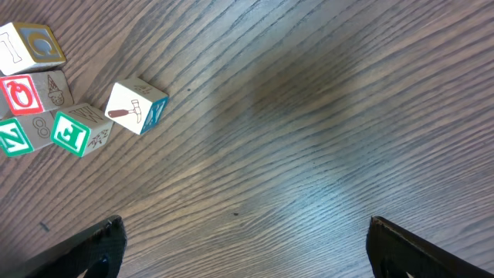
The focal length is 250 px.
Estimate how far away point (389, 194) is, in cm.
20.8
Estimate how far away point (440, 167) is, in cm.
19.5
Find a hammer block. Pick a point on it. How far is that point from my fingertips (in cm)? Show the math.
Where the fingertips would meet: at (244, 229), depth ~ 9.5 cm
Hammer block: at (137, 101), depth ~ 17.9 cm
Ahead = object depth - fingertip depth = 17.9 - 9.5 = 8.4 cm
Right of the fingertips ~ -7.6 cm
Down from the fingertips ~ -6.1 cm
Straight-line distance = sqrt(ahead**2 + right**2 + down**2) = sqrt(8.4**2 + (-7.6)**2 + (-6.1)**2) = 12.9 cm
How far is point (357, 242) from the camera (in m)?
0.23
